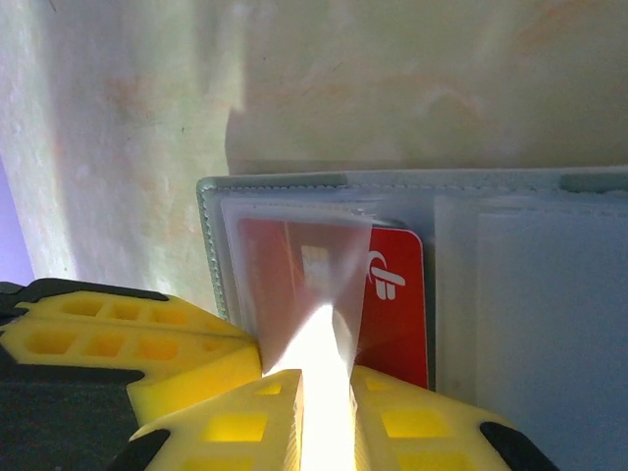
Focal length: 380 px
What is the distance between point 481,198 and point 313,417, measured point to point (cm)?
7.5
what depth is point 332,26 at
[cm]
8.2
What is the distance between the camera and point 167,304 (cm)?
12.3
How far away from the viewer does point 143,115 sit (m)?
0.155
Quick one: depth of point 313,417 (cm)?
10.5
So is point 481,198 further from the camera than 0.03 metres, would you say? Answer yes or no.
yes
